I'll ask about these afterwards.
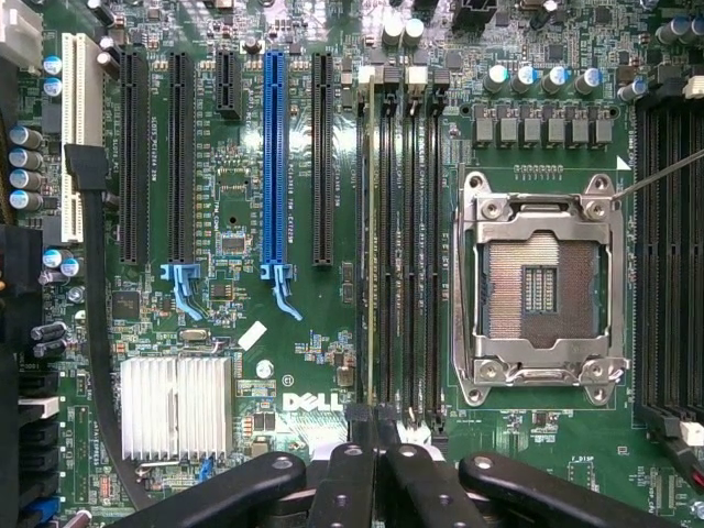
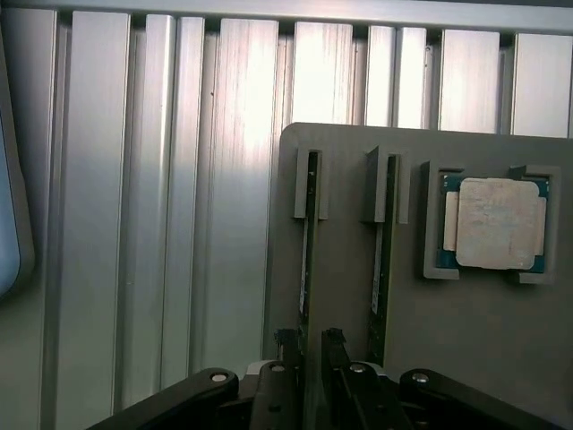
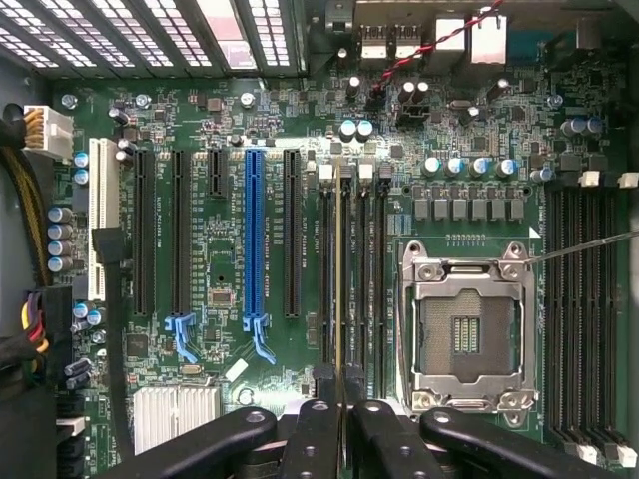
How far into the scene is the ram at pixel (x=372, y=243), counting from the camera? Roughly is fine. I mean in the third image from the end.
19 cm.
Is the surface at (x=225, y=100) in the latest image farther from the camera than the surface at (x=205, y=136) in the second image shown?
Yes.
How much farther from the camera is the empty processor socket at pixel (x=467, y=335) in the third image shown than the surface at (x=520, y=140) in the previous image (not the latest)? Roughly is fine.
3 cm.
